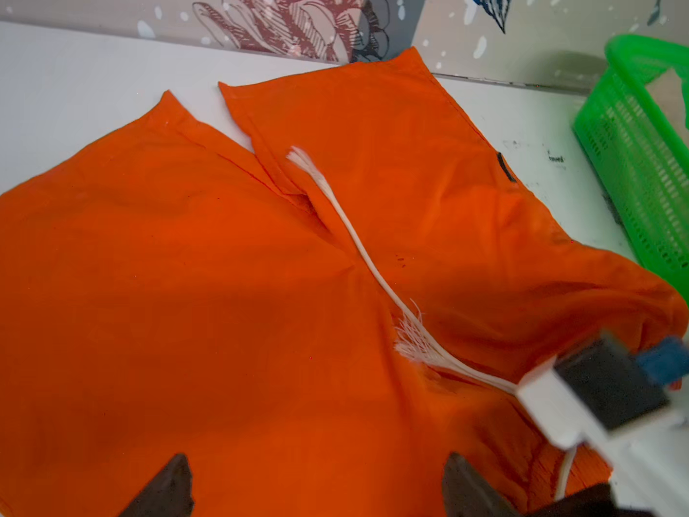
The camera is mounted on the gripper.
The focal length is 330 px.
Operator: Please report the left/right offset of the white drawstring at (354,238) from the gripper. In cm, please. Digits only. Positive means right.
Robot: 4.2
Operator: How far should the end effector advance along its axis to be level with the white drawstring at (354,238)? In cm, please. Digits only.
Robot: 23.7
